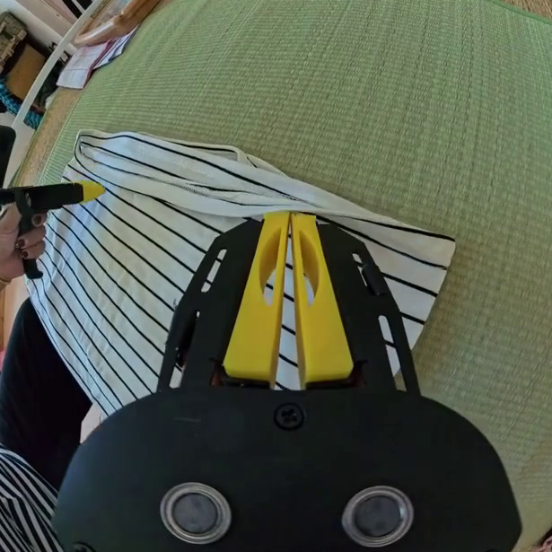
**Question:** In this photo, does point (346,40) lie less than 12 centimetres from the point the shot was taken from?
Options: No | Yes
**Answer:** No

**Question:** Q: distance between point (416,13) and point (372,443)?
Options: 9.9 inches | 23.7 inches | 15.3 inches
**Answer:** 15.3 inches

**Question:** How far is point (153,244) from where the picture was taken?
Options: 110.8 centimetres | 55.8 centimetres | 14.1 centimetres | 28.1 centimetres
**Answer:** 28.1 centimetres

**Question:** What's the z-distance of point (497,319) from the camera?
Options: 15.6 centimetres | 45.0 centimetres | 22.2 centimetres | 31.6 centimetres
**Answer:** 15.6 centimetres

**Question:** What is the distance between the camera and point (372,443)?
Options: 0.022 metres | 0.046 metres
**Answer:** 0.046 metres

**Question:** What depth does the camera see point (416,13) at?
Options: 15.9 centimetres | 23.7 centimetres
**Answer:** 15.9 centimetres

